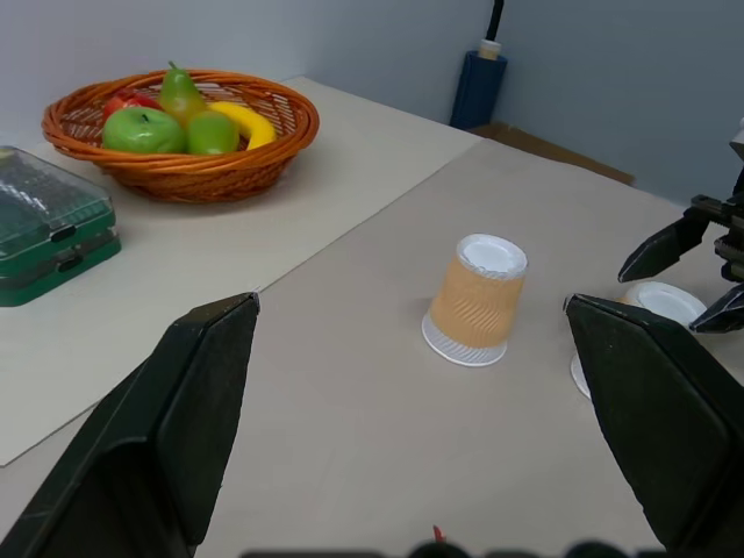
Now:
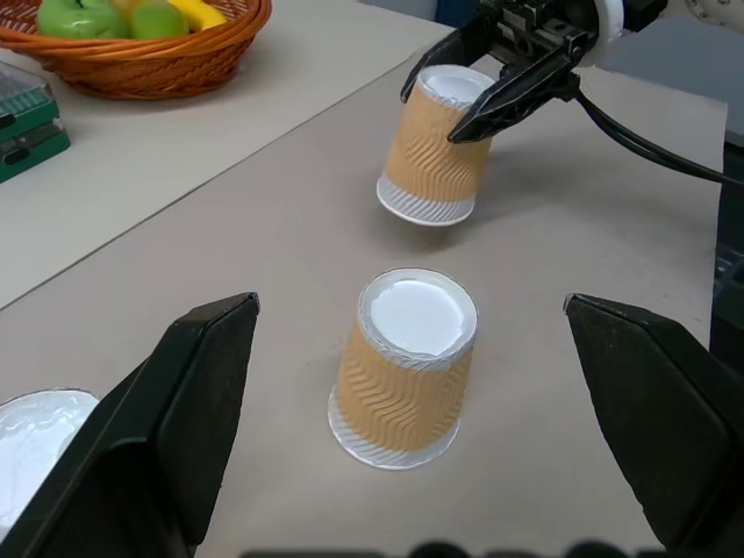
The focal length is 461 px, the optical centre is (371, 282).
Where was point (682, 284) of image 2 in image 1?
hidden
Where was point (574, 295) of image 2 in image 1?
on the gripper
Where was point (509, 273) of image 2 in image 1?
[557, 412]
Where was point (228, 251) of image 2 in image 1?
[274, 376]
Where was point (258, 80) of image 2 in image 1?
[301, 186]
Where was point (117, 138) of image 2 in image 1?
[166, 244]
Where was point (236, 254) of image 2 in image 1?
[283, 379]
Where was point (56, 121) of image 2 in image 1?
[111, 229]
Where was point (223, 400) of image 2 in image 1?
on the gripper
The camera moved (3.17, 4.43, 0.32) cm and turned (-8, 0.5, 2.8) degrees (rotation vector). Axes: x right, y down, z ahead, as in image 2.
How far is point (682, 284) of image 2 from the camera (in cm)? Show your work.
Match in image 1: hidden, so can't triangulate
Estimated depth ≈ 32.9 cm
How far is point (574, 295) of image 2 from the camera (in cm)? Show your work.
Match in image 1: it moves with the camera, so can't triangulate
Estimated depth ≈ 9.6 cm
